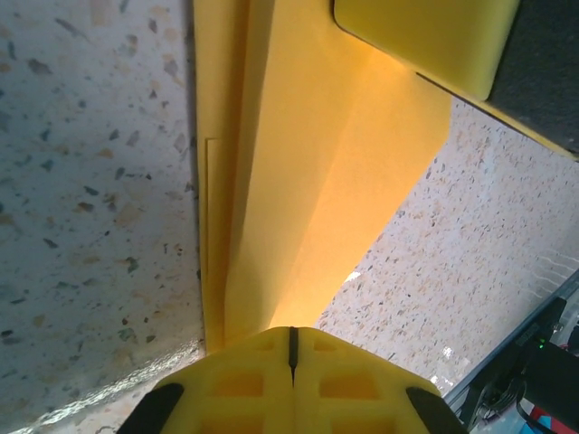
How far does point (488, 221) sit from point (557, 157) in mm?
81

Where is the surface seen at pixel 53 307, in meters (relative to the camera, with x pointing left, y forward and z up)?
(0.046, 0.068, -0.018)

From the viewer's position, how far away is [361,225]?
3.97 inches

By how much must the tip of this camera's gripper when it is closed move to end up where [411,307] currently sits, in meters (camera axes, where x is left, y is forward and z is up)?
(-0.057, 0.076, -0.010)

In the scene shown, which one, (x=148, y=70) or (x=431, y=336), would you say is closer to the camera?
(x=148, y=70)

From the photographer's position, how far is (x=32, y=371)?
0.070 metres

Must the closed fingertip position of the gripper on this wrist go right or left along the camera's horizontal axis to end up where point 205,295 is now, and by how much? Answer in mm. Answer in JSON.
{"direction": "left", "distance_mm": 22}

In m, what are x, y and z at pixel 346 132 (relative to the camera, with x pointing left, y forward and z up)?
(-0.013, 0.081, 0.019)

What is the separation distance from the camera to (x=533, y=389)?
13.26 inches

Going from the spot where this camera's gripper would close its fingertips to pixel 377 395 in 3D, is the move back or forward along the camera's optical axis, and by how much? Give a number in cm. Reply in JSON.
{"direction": "back", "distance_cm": 3.1}

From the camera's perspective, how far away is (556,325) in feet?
1.363

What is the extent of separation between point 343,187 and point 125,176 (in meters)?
0.050

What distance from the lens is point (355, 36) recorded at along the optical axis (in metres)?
0.071

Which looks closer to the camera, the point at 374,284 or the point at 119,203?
the point at 119,203

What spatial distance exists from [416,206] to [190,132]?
3.81 inches

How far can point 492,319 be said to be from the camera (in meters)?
0.271

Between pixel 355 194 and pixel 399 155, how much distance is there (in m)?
0.019

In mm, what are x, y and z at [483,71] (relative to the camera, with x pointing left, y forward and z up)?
(-31, 56, 23)

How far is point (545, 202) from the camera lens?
24.2cm

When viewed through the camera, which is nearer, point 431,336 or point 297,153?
point 297,153

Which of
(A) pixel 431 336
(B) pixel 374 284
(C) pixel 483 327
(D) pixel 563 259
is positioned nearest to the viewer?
(B) pixel 374 284

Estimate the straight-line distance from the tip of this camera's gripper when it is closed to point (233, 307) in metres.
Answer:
0.019

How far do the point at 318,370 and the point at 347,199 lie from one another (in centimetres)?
4.2

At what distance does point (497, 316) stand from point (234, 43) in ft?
0.977

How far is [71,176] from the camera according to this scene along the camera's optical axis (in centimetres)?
6.2

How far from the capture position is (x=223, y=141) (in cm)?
7.6

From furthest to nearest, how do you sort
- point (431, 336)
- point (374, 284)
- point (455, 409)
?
point (455, 409)
point (431, 336)
point (374, 284)
